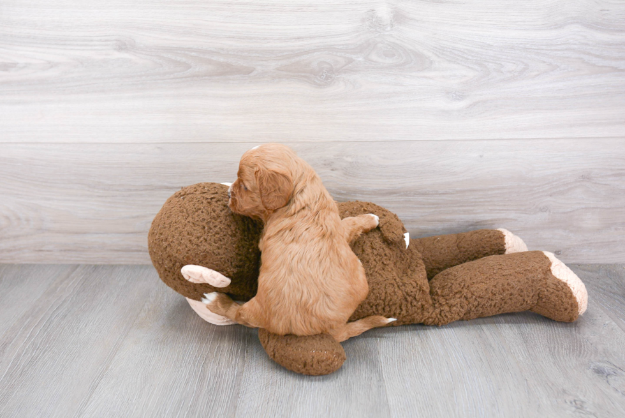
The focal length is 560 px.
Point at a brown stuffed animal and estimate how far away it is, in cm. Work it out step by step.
Position in the image: (387, 263)
Edges: (151, 253), (585, 291)
Apparent span = √((585 − 151)² + (291 − 253)²) = 436 px
Physical span ≈ 58.5 cm
Distance from the camera = focal length × physical span / apparent span = 560 × 58.5 / 436 = 75.1 cm
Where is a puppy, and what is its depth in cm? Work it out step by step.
Position in the image: (298, 251)
Edges: (268, 143), (338, 341)
Apparent span = √((338 − 268)² + (341 − 143)²) = 210 px
Physical span ≈ 25.4 cm
Distance from the camera = focal length × physical span / apparent span = 560 × 25.4 / 210 = 67.7 cm
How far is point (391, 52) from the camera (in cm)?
80.9
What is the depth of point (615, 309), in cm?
81.9
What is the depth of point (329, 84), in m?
0.82
